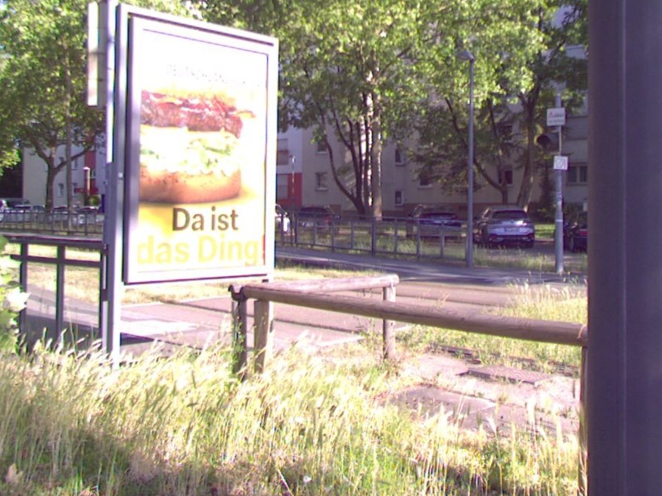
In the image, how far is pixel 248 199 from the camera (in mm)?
6145

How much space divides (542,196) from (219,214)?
142ft

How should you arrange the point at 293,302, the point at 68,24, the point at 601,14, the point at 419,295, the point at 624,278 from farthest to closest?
the point at 68,24 → the point at 624,278 → the point at 419,295 → the point at 293,302 → the point at 601,14

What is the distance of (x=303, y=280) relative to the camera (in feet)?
17.2

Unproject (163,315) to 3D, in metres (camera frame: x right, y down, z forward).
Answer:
(-2.09, 0.81, 9.72)

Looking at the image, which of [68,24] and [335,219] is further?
[68,24]

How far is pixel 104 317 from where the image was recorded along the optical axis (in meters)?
9.36

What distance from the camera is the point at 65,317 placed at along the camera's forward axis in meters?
9.38

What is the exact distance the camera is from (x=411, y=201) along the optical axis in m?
53.0

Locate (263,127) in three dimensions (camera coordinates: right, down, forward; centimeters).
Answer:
(-55, -97, 620)

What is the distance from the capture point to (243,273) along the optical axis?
6.10 meters

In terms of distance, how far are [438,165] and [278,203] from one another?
39522 mm

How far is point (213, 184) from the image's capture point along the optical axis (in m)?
5.86

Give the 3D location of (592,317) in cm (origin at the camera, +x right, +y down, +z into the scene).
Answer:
(299, 78, 853)

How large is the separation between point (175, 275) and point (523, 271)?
10971mm

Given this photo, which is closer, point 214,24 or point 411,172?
point 214,24

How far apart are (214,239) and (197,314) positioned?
4002 mm

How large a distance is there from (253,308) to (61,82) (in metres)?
29.1

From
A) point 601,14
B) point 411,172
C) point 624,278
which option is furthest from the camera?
point 411,172

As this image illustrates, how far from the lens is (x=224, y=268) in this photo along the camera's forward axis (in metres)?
5.92

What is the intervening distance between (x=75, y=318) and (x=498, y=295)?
6259 mm

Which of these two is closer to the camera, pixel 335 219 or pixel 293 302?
pixel 293 302

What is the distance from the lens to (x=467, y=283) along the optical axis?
45.4ft
